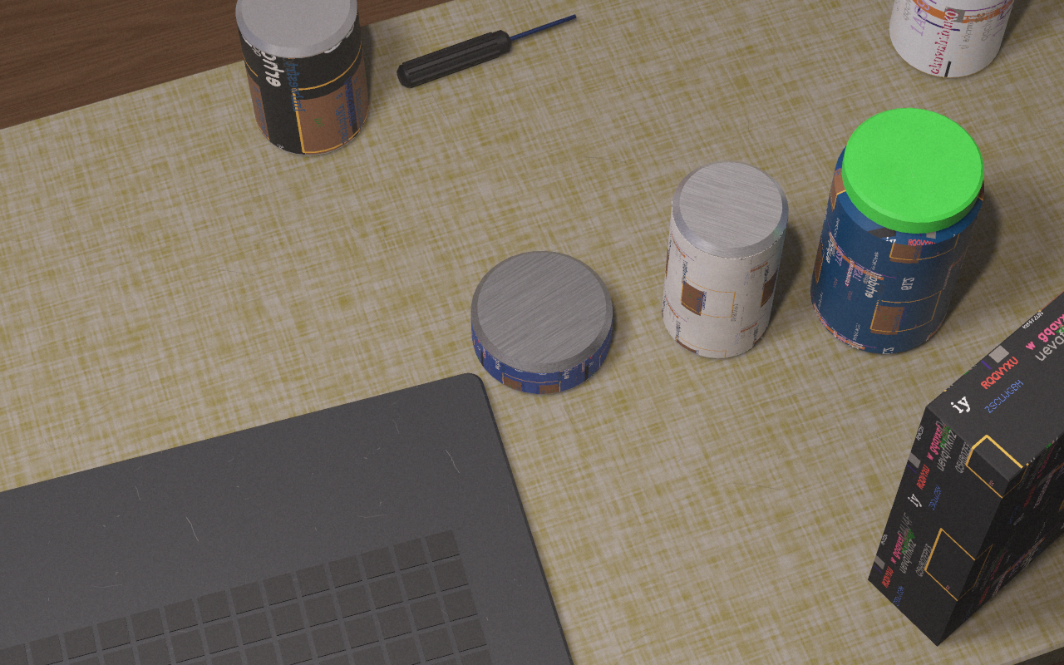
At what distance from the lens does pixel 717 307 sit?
1.223 m

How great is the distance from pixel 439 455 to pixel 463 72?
288 millimetres

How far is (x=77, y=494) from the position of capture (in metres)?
1.221

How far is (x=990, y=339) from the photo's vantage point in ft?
4.218

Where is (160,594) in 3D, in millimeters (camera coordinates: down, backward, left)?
(148, -1189, 209)

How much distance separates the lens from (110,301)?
1301 mm

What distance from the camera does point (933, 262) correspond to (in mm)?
1189

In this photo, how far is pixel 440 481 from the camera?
1.225 metres

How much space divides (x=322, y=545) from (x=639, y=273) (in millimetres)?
267

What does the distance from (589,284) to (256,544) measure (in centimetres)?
25.1

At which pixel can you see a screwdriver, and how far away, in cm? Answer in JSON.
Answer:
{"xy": [461, 56], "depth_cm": 137.7}

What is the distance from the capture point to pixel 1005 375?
1.032m

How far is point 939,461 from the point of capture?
41.25 inches

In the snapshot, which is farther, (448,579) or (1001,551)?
(448,579)

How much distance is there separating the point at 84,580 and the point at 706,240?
1.314 feet

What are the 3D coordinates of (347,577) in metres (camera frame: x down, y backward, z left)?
(0.139, -1.194, 0.104)

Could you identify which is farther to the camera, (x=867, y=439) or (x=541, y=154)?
(x=541, y=154)

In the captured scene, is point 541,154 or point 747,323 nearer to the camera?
point 747,323
